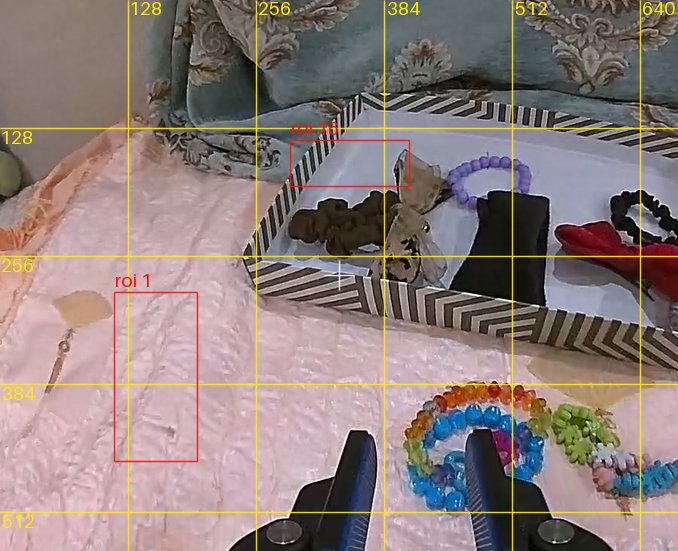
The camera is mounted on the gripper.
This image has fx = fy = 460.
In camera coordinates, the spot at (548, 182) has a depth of 34.5 centimetres.
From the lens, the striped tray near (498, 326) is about 24.8 centimetres away.
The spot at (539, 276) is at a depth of 25.1 centimetres.
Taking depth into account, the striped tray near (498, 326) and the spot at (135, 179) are 40.0 centimetres apart.
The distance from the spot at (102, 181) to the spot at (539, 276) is 45.4 centimetres.
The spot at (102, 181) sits 46.7 centimetres from the camera.
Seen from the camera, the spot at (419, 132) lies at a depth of 40.8 centimetres.
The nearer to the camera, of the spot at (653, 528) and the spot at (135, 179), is the spot at (653, 528).
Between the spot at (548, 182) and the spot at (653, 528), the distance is 27.5 centimetres.
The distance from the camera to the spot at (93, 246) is 39.4 centimetres.
